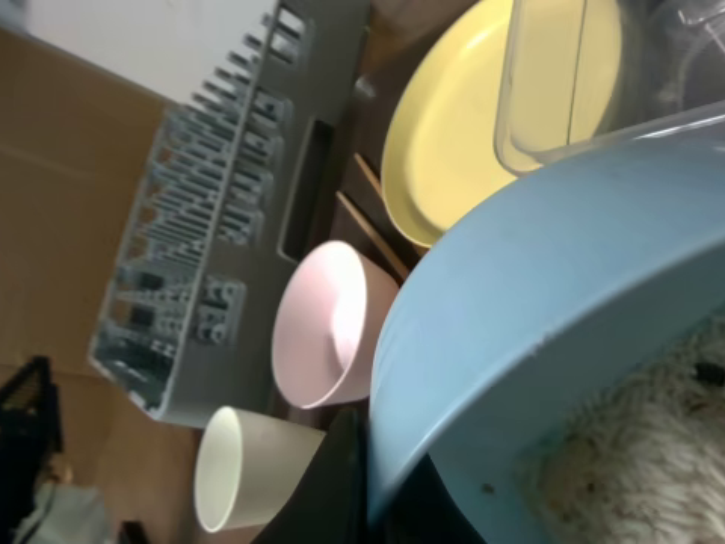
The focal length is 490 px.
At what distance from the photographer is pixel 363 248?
1.349 feet

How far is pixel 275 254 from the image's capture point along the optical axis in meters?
0.470

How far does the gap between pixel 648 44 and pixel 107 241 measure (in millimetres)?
1009

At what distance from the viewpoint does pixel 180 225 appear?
2.409 feet

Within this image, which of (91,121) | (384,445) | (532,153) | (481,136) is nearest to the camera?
(384,445)

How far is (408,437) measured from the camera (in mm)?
66

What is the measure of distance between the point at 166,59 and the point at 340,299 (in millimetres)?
724

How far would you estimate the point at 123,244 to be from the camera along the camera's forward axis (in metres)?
0.838

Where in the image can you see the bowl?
(567, 287)

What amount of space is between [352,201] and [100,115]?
79.5 cm

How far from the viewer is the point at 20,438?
0.462 metres

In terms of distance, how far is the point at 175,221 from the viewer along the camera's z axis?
73.4 centimetres

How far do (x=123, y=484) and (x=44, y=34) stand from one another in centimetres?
84.0

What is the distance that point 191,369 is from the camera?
1.386 feet

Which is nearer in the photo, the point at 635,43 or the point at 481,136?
the point at 635,43

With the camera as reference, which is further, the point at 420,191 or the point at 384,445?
the point at 420,191

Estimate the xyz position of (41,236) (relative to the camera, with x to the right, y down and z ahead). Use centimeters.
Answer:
(-61.5, -6.8, 93.6)

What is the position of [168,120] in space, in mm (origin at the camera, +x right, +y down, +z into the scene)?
(-351, -275, 884)
